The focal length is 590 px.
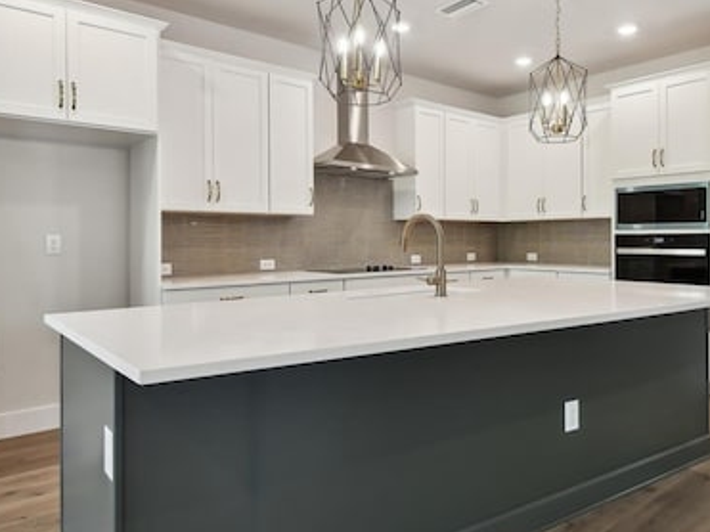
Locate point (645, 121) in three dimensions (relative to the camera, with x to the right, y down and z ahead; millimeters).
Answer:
(2273, -1126, 4312)

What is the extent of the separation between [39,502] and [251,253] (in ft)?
7.12

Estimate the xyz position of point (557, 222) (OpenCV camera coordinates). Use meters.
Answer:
(2.05, -0.43, 5.74)

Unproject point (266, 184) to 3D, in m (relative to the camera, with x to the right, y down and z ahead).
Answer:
(-0.60, -0.58, 4.24)

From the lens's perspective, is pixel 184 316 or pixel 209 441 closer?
pixel 209 441

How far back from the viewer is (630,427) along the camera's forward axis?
103 inches

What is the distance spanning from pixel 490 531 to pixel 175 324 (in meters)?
1.33

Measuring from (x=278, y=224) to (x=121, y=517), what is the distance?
129 inches

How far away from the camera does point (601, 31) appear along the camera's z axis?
4.24 metres

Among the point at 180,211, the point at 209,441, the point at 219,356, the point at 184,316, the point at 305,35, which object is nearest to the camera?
the point at 219,356

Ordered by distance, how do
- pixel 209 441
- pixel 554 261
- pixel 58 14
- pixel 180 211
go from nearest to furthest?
1. pixel 209 441
2. pixel 58 14
3. pixel 180 211
4. pixel 554 261

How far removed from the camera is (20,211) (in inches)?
150

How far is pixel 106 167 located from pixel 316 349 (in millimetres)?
3106

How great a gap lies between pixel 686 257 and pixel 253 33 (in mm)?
3659

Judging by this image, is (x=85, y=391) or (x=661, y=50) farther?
(x=661, y=50)

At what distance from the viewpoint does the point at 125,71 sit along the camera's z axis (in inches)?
139

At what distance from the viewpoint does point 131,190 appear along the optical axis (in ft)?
13.5

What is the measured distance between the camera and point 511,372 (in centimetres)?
223

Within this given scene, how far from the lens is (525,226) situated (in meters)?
6.11

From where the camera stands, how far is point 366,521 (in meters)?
1.96

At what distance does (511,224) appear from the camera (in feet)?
20.6

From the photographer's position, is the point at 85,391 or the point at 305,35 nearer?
the point at 85,391

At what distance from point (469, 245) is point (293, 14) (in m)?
3.01
